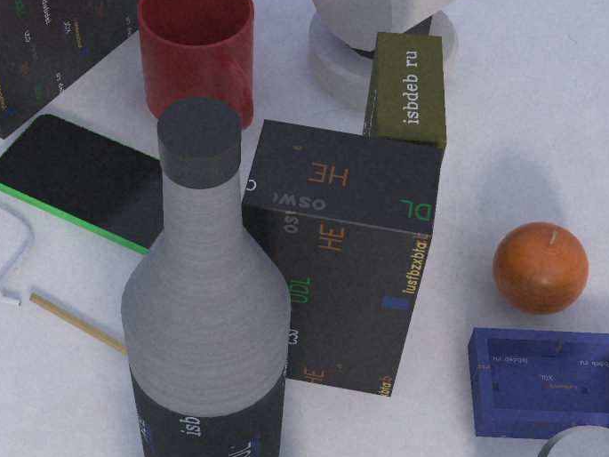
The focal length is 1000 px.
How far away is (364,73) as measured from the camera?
0.764 metres

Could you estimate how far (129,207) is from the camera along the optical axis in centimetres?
70.6

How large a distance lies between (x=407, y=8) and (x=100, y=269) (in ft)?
0.916

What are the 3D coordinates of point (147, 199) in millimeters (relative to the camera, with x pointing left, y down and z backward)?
(111, -20, -712)

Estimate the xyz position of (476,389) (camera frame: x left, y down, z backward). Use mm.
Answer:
(-108, 101, -625)

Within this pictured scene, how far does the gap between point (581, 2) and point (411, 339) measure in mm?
391

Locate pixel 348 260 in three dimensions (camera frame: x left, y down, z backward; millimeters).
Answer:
(-23, 17, -529)

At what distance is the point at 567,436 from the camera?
0.490 metres

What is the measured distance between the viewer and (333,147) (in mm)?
534

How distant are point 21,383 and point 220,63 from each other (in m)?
0.257

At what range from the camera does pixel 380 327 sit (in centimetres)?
57.4

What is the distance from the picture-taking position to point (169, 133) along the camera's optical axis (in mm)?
356

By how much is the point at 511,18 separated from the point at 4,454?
547 mm

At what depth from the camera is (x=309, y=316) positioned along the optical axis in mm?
578

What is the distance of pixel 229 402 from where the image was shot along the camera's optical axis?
1.469 ft

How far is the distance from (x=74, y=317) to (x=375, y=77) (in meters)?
0.249

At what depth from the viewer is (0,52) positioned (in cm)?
69.7
